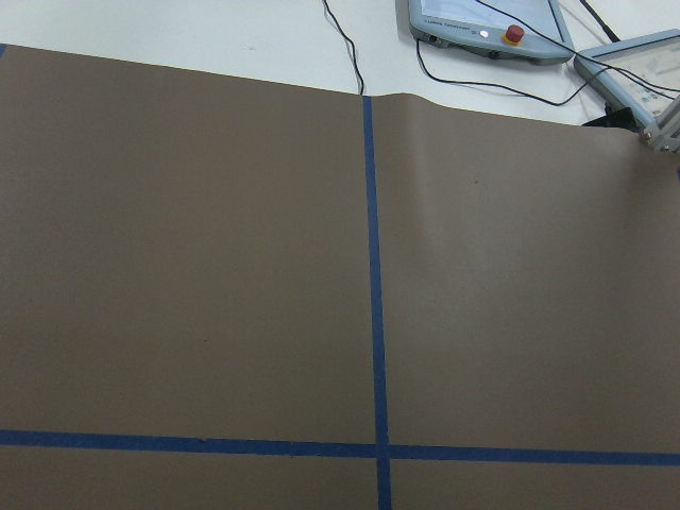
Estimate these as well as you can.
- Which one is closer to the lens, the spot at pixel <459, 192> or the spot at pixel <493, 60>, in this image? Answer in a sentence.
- Of the spot at pixel <459, 192> and the spot at pixel <493, 60>, the one in front from the camera's view is the spot at pixel <459, 192>.
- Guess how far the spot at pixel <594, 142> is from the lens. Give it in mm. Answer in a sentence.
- The spot at pixel <594, 142> is at a depth of 612 mm.
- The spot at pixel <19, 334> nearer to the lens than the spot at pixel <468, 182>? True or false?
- true
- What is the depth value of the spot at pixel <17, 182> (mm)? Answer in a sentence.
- From the viewpoint of this photo, the spot at pixel <17, 182> is 439 mm away.
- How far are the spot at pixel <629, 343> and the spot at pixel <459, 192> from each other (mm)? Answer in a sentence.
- As the crow flies, the spot at pixel <629, 343> to the spot at pixel <459, 192> is 219 mm.
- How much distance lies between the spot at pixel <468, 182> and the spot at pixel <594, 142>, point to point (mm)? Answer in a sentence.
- The distance separating the spot at pixel <468, 182> and the spot at pixel <594, 142> is roughly 200 mm.
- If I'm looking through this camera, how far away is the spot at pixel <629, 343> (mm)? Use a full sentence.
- The distance between the camera and the spot at pixel <629, 343> comes out to 466 mm.
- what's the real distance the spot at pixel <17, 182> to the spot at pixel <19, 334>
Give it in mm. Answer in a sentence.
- The real-world distance between the spot at pixel <17, 182> and the spot at pixel <19, 334> is approximately 149 mm.
